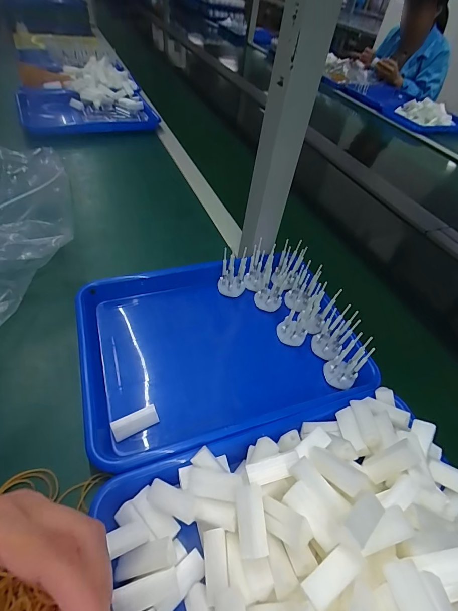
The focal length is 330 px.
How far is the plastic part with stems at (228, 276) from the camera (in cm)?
45.8
